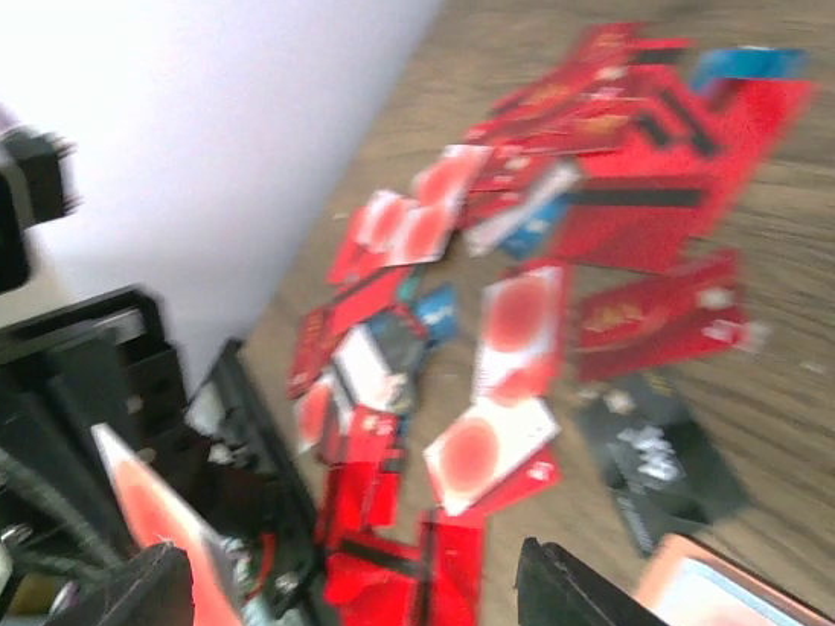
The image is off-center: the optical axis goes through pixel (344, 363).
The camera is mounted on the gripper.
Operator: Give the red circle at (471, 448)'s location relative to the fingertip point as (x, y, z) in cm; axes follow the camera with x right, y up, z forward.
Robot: (7.8, -1.8, 27.6)
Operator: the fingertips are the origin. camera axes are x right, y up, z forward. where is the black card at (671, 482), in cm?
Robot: (14.7, -1.9, 17.3)
